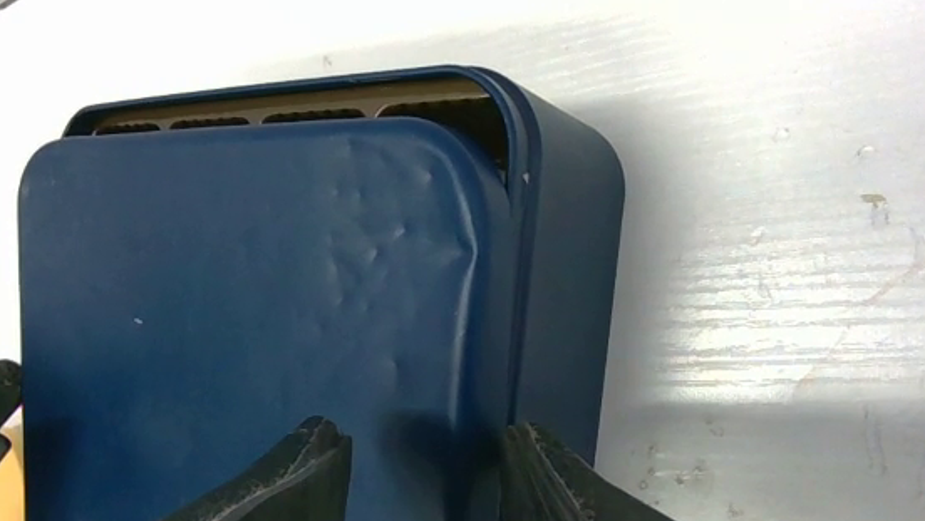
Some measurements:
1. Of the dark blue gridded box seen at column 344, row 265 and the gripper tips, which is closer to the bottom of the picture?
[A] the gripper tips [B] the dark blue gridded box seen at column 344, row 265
A
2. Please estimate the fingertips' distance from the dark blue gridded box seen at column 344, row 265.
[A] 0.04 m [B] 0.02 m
A
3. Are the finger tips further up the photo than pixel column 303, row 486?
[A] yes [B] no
A
